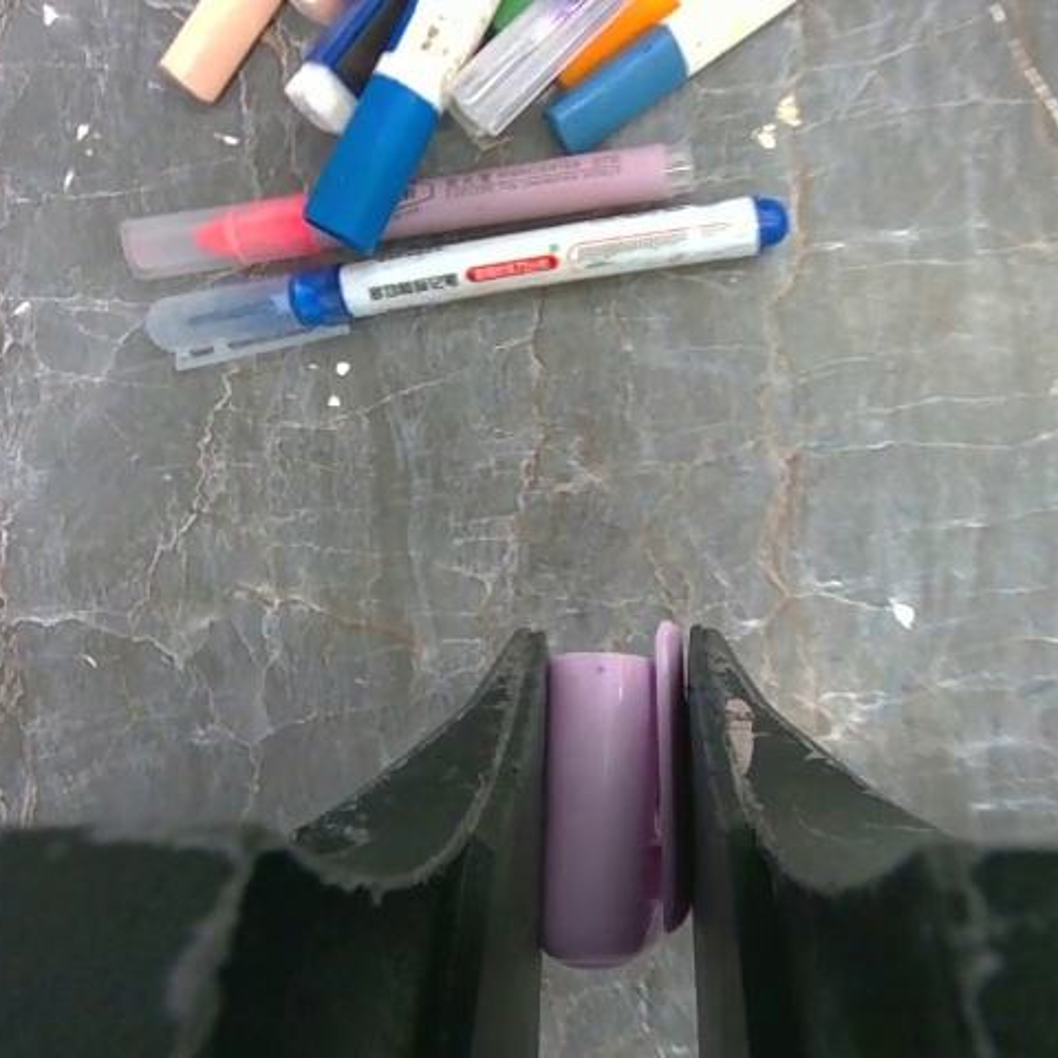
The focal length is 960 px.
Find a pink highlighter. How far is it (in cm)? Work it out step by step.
Pixel: (616, 871)
Edge pixels: (616, 653), (616, 964)
Size in the image = 964 - 653 = 311 px
True size ≈ 3.8 cm
Distance from the camera = focal length × true size / size in the image = 960 × 3.8 / 311 = 11.7 cm
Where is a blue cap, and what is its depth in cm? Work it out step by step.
Pixel: (382, 144)
Edge pixels: (335, 236), (410, 91)
Size in the image = √((410 - 335)² + (236 - 91)²) = 163 px
True size ≈ 3.1 cm
Distance from the camera = focal length × true size / size in the image = 960 × 3.1 / 163 = 18.3 cm
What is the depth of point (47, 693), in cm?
20.8
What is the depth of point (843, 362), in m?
0.20
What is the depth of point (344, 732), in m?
0.21
